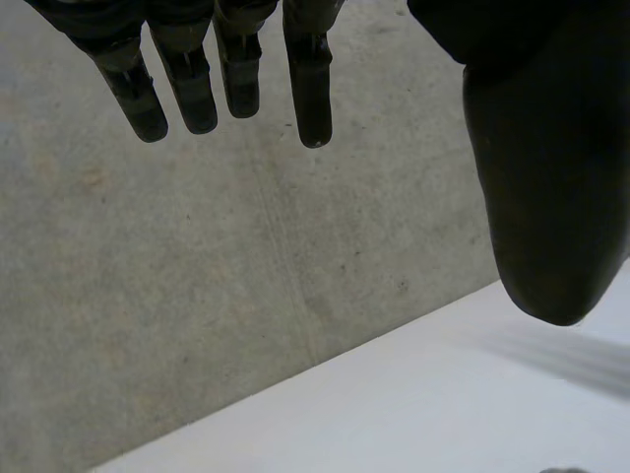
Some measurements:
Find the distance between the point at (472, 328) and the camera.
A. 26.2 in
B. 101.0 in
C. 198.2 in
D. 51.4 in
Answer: A
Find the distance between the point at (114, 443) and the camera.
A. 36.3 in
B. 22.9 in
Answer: B
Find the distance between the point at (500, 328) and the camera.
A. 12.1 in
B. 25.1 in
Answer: B
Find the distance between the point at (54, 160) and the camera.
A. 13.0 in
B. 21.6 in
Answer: B
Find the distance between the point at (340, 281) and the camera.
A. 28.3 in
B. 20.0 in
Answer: A
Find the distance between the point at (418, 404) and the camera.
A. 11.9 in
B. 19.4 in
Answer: B
